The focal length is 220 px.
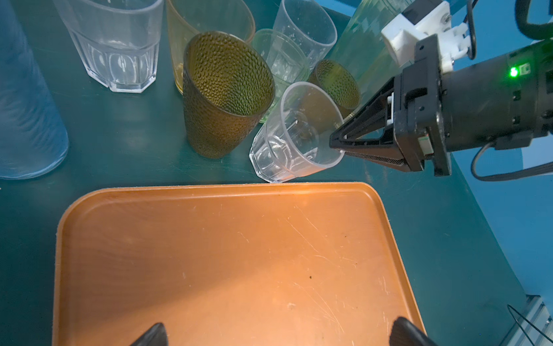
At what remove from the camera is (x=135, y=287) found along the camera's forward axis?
176 millimetres

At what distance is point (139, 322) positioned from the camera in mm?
167

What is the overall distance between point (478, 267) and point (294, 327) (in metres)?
0.43

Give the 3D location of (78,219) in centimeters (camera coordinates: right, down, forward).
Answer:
(-16.3, 3.6, 18.0)

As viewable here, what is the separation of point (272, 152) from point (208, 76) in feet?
0.30

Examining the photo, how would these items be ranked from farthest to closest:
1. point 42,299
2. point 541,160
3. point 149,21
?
point 541,160
point 149,21
point 42,299

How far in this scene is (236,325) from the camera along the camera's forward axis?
0.637ft

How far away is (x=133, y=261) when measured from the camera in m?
0.18

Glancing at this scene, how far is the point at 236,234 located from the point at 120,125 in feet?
0.52

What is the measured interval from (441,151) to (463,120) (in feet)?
0.08

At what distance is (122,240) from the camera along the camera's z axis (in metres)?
0.19

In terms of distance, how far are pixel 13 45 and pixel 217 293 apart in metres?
0.20

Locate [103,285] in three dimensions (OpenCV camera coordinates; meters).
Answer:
(-0.138, 0.083, 0.168)

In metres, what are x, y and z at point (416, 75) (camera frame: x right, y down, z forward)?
(0.104, -0.066, 0.173)

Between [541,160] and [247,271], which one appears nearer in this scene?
[247,271]

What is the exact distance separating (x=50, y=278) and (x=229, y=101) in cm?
20.9

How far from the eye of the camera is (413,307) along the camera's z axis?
0.942 ft

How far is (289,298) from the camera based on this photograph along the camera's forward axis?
8.89 inches

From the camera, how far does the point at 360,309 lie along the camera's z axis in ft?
0.84

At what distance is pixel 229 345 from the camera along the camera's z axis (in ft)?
0.61

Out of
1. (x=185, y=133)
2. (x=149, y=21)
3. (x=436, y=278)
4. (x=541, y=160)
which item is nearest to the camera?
(x=149, y=21)

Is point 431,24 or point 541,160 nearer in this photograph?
point 431,24

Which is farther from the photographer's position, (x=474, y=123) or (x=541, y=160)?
(x=541, y=160)
